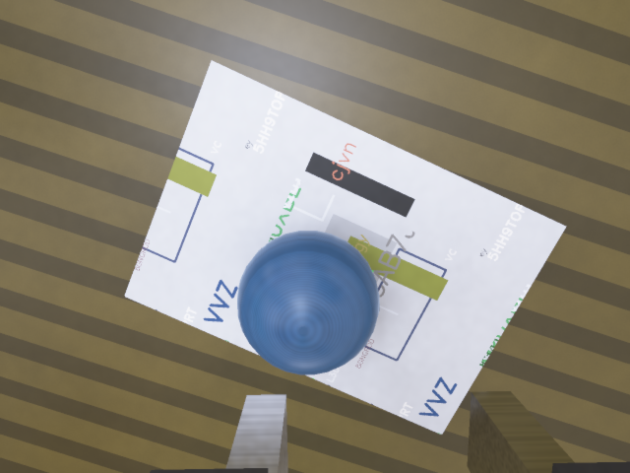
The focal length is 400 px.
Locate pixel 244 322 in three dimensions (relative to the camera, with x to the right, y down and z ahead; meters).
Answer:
(-0.031, 0.038, 0.177)

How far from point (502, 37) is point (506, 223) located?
0.097 meters

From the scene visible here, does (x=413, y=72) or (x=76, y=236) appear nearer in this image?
(x=413, y=72)

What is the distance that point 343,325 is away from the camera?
0.543ft

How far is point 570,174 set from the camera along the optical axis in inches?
8.71

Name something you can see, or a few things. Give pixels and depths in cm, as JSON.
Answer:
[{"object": "book", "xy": [362, 195], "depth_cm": 21.9}, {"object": "ball", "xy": [308, 302], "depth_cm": 16.2}]

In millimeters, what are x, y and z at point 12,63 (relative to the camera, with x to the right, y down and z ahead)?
(-168, -96, 223)

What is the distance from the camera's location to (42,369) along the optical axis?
26.0 centimetres

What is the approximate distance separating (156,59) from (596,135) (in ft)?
0.796

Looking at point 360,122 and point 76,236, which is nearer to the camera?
point 360,122

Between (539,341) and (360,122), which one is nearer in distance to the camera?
(360,122)

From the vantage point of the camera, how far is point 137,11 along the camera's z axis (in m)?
0.214

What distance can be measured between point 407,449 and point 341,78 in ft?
0.761

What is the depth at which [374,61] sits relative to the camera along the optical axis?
0.703 ft

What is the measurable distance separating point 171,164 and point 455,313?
18.4cm

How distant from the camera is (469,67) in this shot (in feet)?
0.698

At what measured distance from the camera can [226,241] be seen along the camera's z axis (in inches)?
8.96

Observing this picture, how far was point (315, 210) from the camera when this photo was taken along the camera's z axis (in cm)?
22.2
